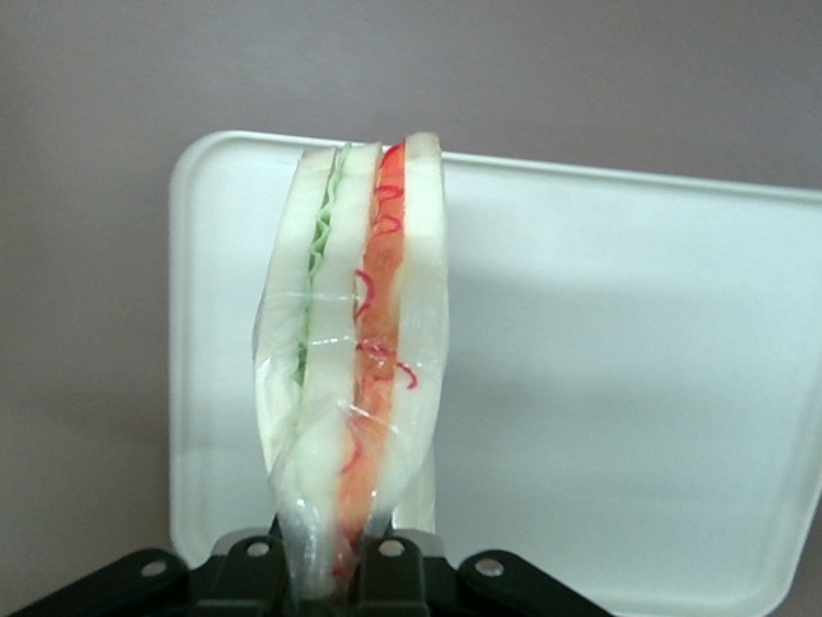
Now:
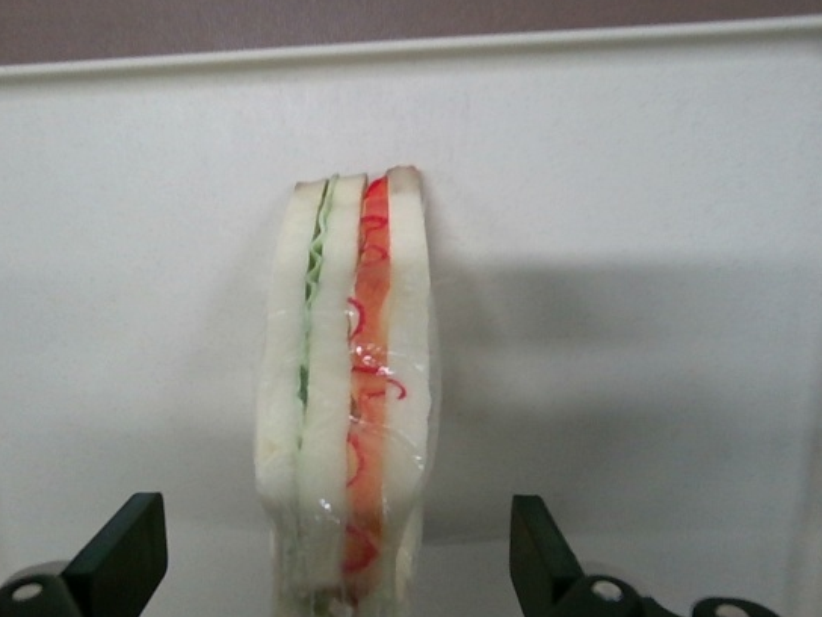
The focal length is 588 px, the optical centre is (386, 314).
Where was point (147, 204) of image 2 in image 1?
hidden
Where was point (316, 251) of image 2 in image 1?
moved
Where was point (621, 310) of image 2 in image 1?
[689, 357]
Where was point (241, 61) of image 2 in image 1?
[472, 158]
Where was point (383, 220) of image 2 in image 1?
moved
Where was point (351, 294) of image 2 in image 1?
moved
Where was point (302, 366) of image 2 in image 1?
moved
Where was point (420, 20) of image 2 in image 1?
[598, 152]
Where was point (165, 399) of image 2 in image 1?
hidden
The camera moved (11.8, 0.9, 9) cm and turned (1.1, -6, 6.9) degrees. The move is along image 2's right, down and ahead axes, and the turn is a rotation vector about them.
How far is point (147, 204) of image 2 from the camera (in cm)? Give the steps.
Same point in image 1: hidden, so can't triangulate
Depth by eye ~ 22.4 cm
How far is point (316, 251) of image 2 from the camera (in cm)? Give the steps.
Same point in image 1: it moved, so can't triangulate
Depth by eye ~ 18.1 cm
